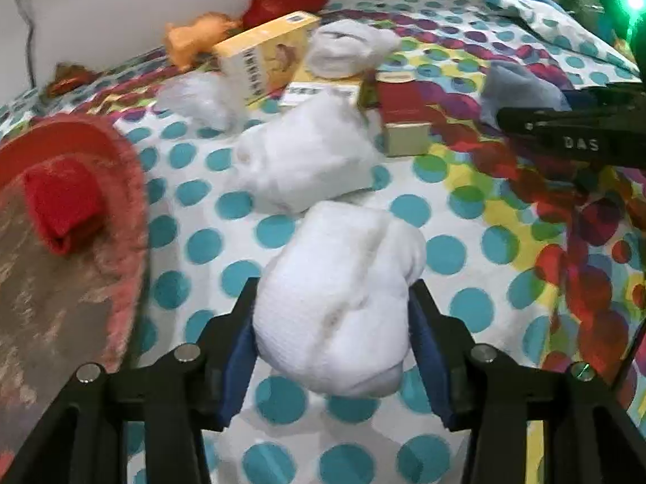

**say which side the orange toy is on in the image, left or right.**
left

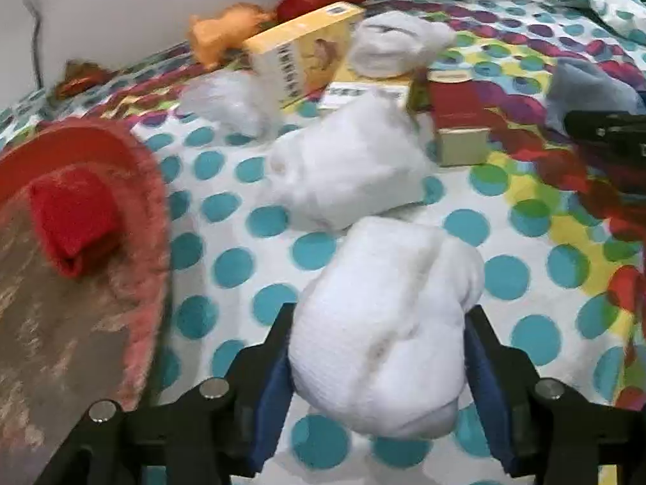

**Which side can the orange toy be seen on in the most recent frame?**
left

